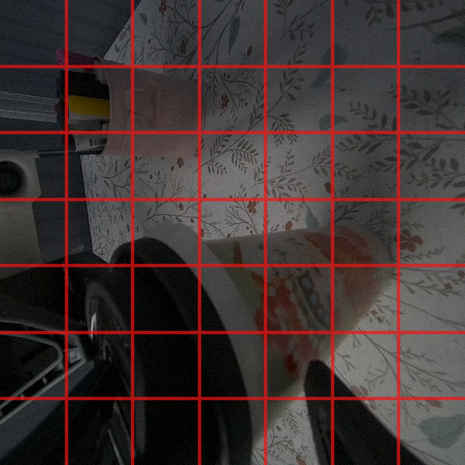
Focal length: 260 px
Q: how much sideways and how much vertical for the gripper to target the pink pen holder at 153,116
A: Move the gripper 6.8 centimeters to the left and 6.3 centimeters up.
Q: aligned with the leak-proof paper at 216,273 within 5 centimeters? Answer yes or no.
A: Yes
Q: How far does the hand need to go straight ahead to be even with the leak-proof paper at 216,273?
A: Roughly 0.6 centimeters ahead of the tips.
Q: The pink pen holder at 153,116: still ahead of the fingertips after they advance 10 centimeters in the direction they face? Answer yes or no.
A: Yes
